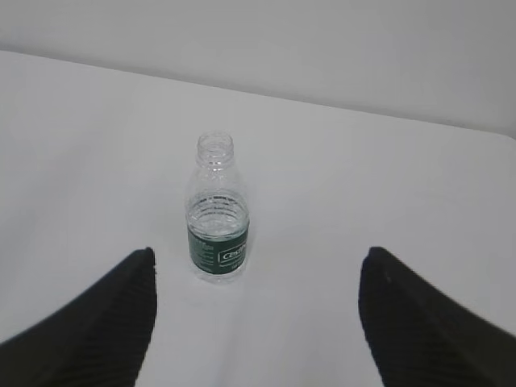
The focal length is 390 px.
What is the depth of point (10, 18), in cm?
69.2
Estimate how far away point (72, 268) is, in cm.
42.0
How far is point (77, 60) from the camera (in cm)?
73.0
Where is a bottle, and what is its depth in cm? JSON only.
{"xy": [218, 213], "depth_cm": 35.2}
